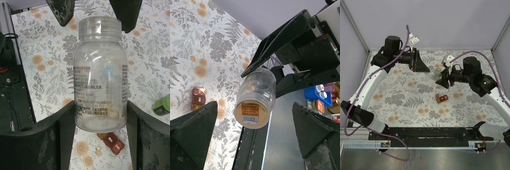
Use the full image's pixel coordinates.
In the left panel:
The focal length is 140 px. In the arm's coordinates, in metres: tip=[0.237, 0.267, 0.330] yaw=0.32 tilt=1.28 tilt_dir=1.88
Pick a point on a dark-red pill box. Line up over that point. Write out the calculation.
Dark-red pill box: pixel (111, 140)
Spot straight below the gripper: (99, 104)
Gap right in the image ≈ 0.039 m
Gap up in the image ≈ -0.025 m
Image right, in the arm's axes = (cos(yaw), sin(yaw)) = (cos(0.32), sin(0.32)) = (0.949, 0.315)
Image up, in the arm's axes = (-sin(yaw), cos(yaw)) = (-0.315, 0.949)
Move = gap right × image right + gap up × image up = 0.039 × (0.949, 0.315) + (-0.025) × (-0.315, 0.949) = (0.045, -0.011) m
Goal = tip + move = (0.237, 0.267) + (0.045, -0.011) = (0.282, 0.256) m
Distance to move = √(0.045² + (-0.011)²) = 0.046 m
Lined up before moving (within 0.02 m)? 0.046 ≥ 0.02, so no
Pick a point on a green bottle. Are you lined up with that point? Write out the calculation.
Green bottle: pixel (168, 104)
Spot straight below the gripper: (99, 104)
Gap right in the image ≈ 0.187 m
Gap up in the image ≈ 0.061 m
Image right, in the arm's axes = (cos(yaw), sin(yaw)) = (cos(0.32), sin(0.32)) = (0.949, 0.315)
Image up, in the arm's axes = (-sin(yaw), cos(yaw)) = (-0.315, 0.949)
Move = gap right × image right + gap up × image up = 0.187 × (0.949, 0.315) + 0.061 × (-0.315, 0.949) = (0.158, 0.117) m
Goal = tip + move = (0.237, 0.267) + (0.158, 0.117) = (0.395, 0.384) m
Distance to move = √(0.158² + 0.117²) = 0.197 m
Lined up (within 0.02 m)? 0.197 ≥ 0.02, so no
